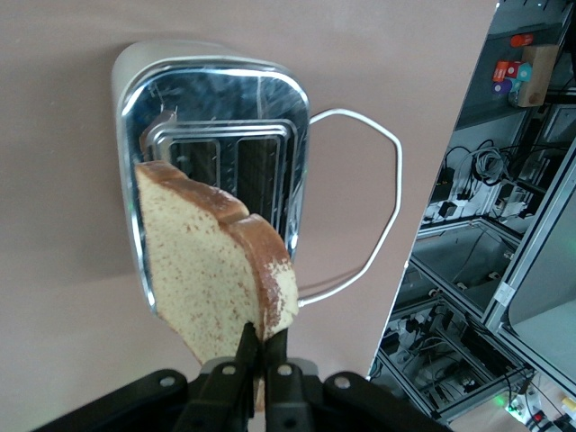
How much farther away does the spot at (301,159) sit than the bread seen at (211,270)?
0.146 metres

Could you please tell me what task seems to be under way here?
The gripper seems to be putting a slice of bread into a toaster.

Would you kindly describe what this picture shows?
A black gripper holds a slice of bread over a white and silver two-slot toaster on a pale tabletop, with metal framing and cables off to the right.

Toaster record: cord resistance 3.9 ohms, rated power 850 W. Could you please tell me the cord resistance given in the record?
The cord resistance is given as 3.9 ohms.

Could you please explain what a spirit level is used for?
A spirit level is used to check whether a surface is perfectly horizontal or vertical.

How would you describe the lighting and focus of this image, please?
Evenly lit and mostly sharp.

